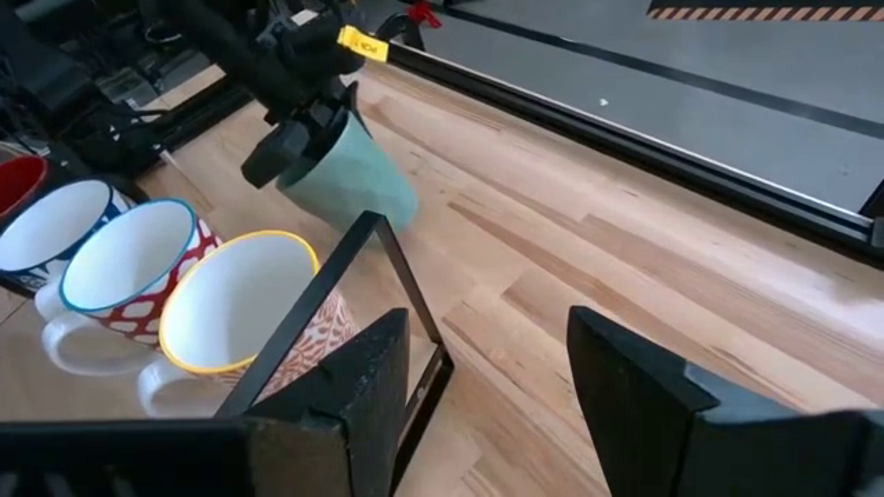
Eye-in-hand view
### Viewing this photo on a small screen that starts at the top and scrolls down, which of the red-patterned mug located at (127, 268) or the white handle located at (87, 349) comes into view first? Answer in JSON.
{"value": "the red-patterned mug"}

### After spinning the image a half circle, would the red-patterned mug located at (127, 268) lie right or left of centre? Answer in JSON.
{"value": "right"}

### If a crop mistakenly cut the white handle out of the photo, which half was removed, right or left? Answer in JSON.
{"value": "left"}

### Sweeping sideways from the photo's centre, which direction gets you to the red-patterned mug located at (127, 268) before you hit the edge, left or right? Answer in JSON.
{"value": "left"}

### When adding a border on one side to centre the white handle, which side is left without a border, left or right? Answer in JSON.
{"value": "right"}

